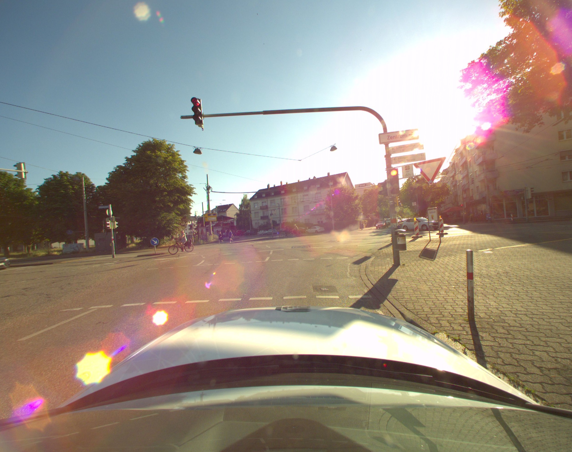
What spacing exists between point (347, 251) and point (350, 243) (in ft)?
12.7

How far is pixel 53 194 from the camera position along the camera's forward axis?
1314 inches

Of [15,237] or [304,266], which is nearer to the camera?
[304,266]

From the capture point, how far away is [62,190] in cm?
3401

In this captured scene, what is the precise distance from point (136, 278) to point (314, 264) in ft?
21.1

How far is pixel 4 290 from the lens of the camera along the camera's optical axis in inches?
310

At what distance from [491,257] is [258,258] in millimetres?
8489

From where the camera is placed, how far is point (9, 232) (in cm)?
3337

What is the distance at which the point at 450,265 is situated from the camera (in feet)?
20.1

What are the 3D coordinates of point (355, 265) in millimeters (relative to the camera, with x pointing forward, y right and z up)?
(7630, 2337, -1422)

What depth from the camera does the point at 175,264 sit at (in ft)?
34.2

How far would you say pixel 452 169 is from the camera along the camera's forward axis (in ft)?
194

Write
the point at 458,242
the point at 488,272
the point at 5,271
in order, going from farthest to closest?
the point at 5,271 > the point at 458,242 > the point at 488,272

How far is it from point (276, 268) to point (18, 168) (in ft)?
51.6

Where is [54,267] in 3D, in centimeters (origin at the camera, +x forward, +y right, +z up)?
(1382, -1519, -274)

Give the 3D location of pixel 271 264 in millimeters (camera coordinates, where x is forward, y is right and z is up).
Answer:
(8550, -742, -1552)

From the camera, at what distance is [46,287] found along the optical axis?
25.0 ft

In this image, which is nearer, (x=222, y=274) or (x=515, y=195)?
(x=222, y=274)

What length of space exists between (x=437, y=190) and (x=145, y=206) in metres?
46.0

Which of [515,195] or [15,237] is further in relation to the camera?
[15,237]

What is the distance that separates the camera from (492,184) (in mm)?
34416

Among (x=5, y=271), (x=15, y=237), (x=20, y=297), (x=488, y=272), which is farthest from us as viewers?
(x=15, y=237)

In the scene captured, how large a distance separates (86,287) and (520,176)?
4684cm
